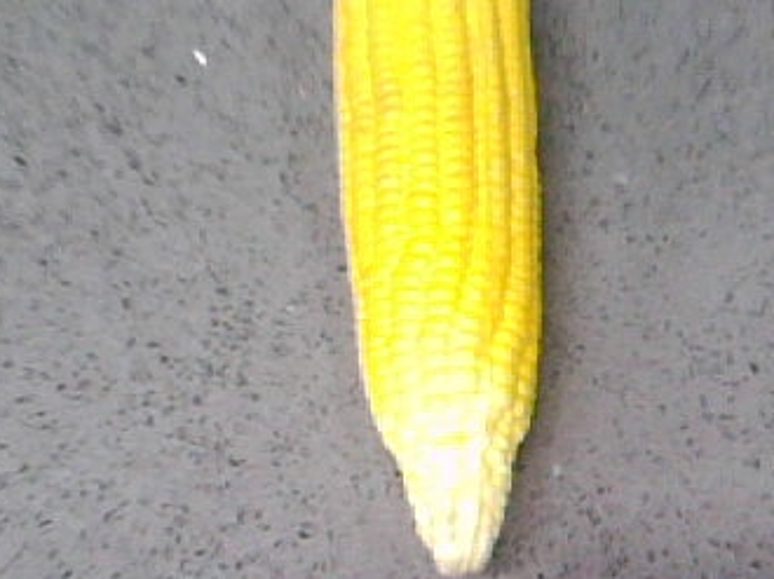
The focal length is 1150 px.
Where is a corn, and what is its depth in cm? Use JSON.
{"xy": [435, 83], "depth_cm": 27.2}
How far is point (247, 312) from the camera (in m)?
0.30
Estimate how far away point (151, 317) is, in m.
0.30
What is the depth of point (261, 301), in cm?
30.1
